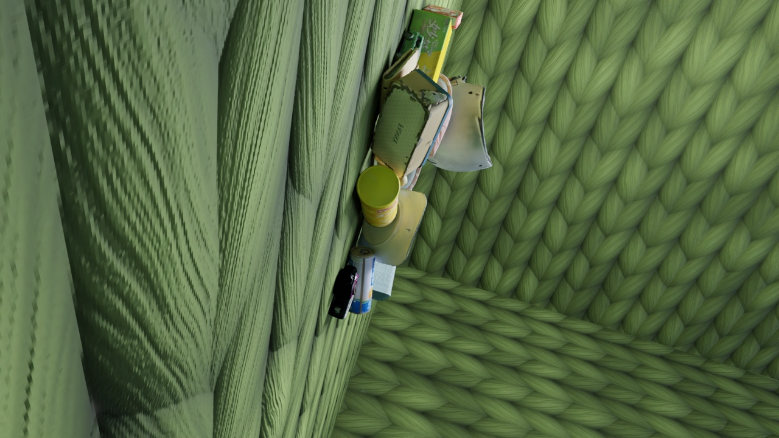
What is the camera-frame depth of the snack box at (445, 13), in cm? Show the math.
Edge pixels: (424, 7), (457, 27)
Actual size across the line of sight ≈ 8.3 cm
Apparent size = √((457 - 424)² + (27 - 7)²) = 39 px
Focal length ≈ 560 px
Depth = focal length × actual size / apparent size = 560 × 8.3 / 39 = 119.2 cm
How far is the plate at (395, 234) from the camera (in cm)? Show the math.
Edge pixels: (405, 189), (377, 261)
Actual size across the line of sight ≈ 16.0 cm
Apparent size = √((405 - 377)² + (261 - 189)²) = 77 px
Depth = focal length × actual size / apparent size = 560 × 16.0 / 77 = 116.4 cm
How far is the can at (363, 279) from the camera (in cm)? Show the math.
Edge pixels: (362, 246), (362, 314)
Actual size across the line of sight ≈ 14.0 cm
Apparent size = 314 - 246 = 68 px
Depth = focal length × actual size / apparent size = 560 × 14.0 / 68 = 115.3 cm
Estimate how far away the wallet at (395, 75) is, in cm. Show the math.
Edge pixels: (419, 50), (379, 98)
Actual size across the line of sight ≈ 9.9 cm
Apparent size = √((419 - 379)² + (98 - 50)²) = 62 px
Depth = focal length × actual size / apparent size = 560 × 9.9 / 62 = 89.4 cm
